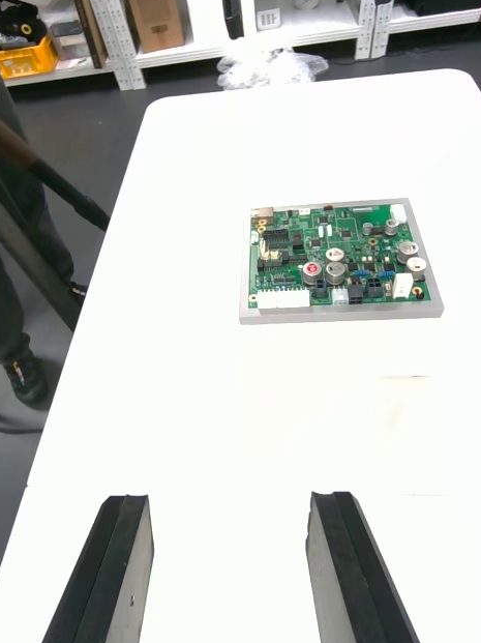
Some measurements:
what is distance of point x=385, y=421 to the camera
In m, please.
0.479

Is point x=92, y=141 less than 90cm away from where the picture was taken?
no

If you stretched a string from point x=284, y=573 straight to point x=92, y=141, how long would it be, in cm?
229.0

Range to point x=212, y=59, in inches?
99.2

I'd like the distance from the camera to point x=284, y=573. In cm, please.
40.2

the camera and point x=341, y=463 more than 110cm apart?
no

